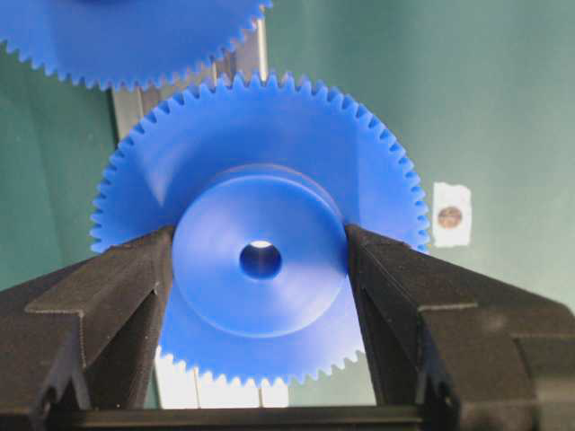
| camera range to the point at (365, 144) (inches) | 5.9 |
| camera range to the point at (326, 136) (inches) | 5.9 |
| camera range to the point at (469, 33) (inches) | 9.8 |
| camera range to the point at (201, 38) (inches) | 7.9 |
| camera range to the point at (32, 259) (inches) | 11.4 |
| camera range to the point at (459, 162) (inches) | 10.6 |
